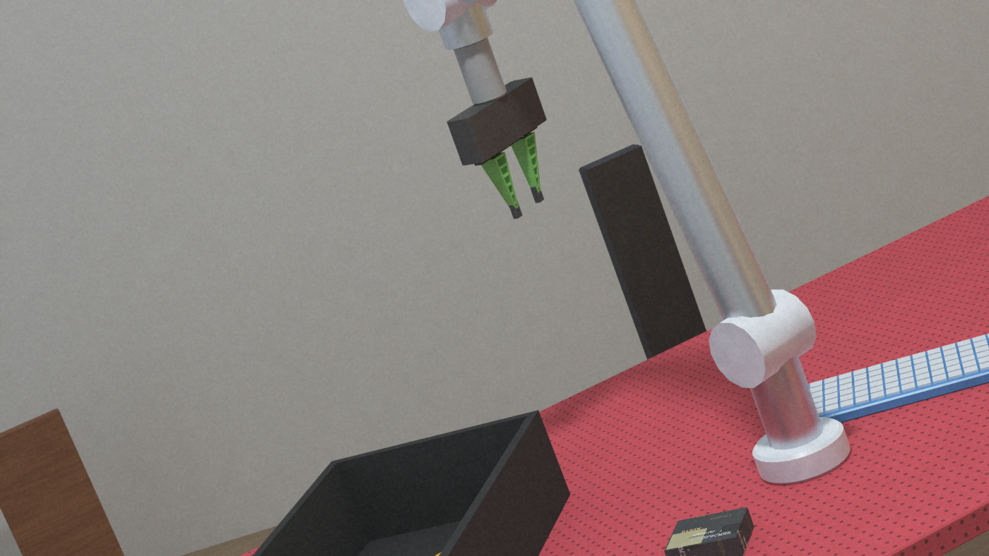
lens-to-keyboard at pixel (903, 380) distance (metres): 2.11
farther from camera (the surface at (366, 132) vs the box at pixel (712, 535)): surface at (366, 132)
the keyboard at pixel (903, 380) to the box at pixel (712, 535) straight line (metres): 0.39
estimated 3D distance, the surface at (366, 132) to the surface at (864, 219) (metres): 1.25
